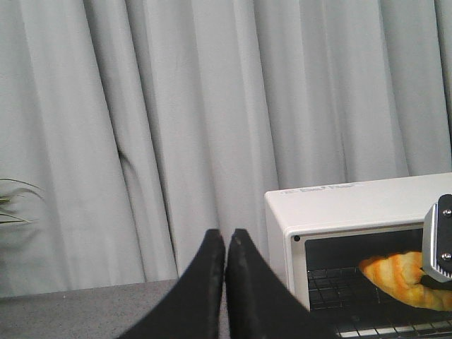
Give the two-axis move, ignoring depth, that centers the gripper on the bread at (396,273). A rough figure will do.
Right by 22 cm; down by 22 cm
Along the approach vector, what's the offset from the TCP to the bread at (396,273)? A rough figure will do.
Approx. 26 cm
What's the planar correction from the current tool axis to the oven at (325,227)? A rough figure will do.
Right by 13 cm; down by 17 cm
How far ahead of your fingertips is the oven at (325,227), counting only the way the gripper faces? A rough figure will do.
Approx. 28 cm
